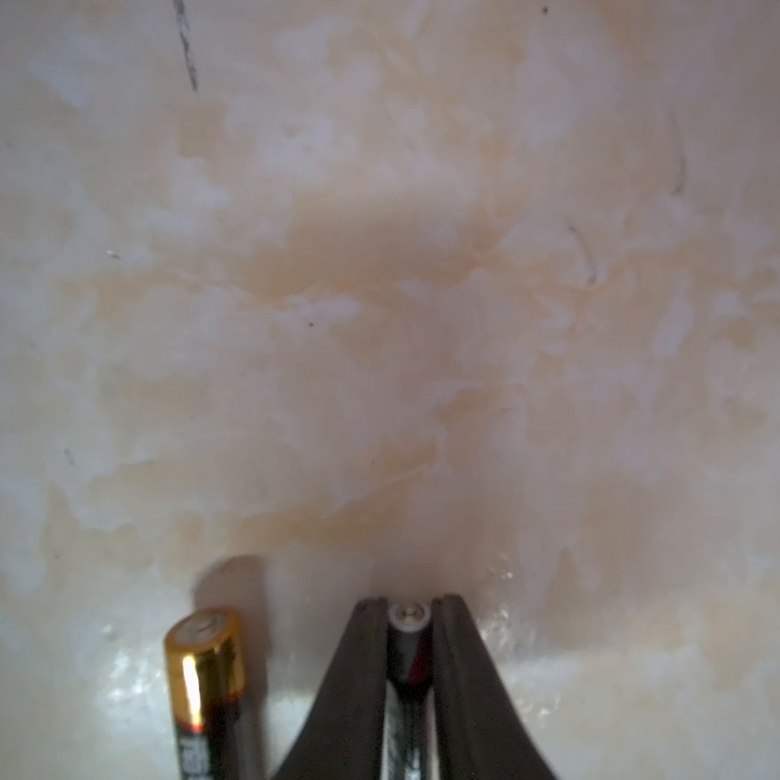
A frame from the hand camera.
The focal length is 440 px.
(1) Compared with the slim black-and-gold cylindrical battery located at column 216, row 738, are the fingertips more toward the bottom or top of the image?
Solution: top
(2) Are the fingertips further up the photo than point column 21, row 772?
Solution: yes
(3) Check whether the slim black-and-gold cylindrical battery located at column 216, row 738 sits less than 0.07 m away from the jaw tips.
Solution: yes
